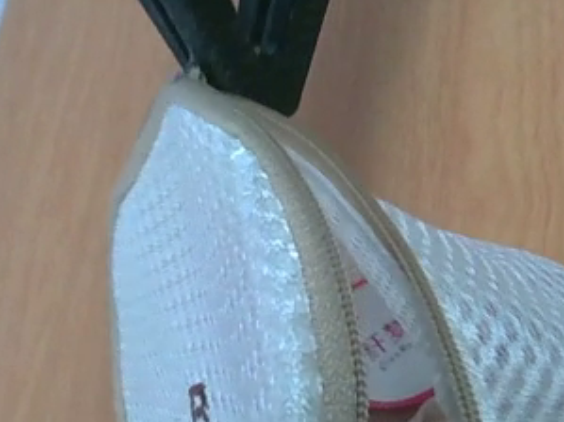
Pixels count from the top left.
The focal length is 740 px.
Along the viewing direction, how far away is the surface at <457, 204> (metres)?
Answer:
0.285
Give me the range from the camera to the surface at <325, 112>. In metres, please.
Answer:
0.353
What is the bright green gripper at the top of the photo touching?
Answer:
The gripper is black, not green; it's at the pouch's beige edge.
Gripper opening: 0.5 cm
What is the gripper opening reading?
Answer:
0.5 cm
Quick one: the surface at <323, 59> or the surface at <104, 189>, which is farther out from the camera?
Answer:
surface at <104, 189>
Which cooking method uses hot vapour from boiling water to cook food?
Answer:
Steaming
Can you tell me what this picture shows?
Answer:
A black gripper is at the edge of a white mesh fabric pouch with beige zipper trim, which is partly open over a wood-grain surface.
From this vantage point, how far off is the point at <342, 405> (metres)?
Answer:
0.091
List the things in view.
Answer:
Black gripper, white mesh pouch, beige zipper, printed label, wood-grain surface
